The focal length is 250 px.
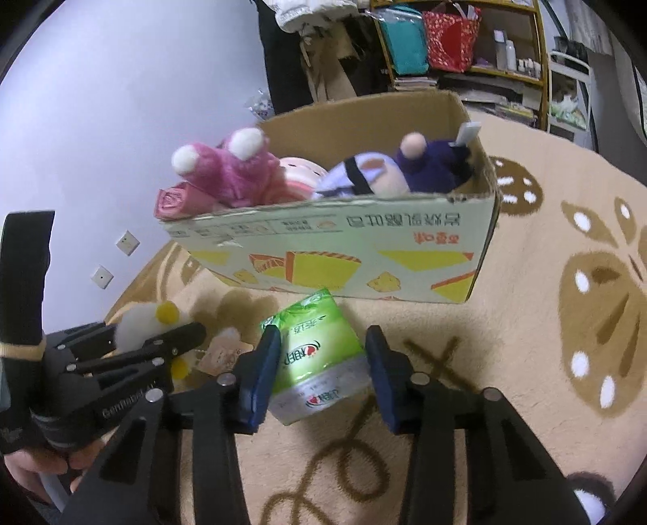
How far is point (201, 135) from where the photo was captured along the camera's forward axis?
934mm

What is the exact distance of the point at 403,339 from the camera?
0.575 feet

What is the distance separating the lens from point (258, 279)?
8.78 inches

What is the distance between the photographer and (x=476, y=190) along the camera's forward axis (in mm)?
124

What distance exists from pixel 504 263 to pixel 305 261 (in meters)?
0.170

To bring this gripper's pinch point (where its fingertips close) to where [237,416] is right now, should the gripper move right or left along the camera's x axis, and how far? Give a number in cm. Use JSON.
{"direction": "left", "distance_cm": 2.9}

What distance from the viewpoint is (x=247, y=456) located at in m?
0.150

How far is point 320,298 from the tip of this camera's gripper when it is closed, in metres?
0.029

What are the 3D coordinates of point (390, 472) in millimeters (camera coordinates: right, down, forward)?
(45, 136, 120)

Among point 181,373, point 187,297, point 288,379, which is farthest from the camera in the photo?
point 187,297

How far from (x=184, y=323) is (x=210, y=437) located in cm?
11.7

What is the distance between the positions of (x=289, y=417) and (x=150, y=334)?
100mm

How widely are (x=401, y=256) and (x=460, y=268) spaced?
0.039 metres

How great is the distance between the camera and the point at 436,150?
0.365 feet

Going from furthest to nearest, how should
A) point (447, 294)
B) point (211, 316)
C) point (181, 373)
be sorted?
point (211, 316) → point (447, 294) → point (181, 373)

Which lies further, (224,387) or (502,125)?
(502,125)

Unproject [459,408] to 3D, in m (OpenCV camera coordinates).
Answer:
(0.045, 0.047, 0.064)

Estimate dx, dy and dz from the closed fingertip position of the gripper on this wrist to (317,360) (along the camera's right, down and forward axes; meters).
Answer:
(-0.004, 0.008, -0.015)

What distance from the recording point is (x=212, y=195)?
157mm

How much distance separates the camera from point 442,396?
6.6 cm

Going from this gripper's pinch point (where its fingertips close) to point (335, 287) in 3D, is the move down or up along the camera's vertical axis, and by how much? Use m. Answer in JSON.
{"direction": "up", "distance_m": 0.021}

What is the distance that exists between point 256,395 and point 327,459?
0.113m

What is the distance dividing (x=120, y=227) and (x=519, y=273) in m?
1.265

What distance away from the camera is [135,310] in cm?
13.5

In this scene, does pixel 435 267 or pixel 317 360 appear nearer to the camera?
pixel 317 360

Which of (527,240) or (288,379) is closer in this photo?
(288,379)

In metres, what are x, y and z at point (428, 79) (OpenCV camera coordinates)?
(0.433, -0.782, 0.744)
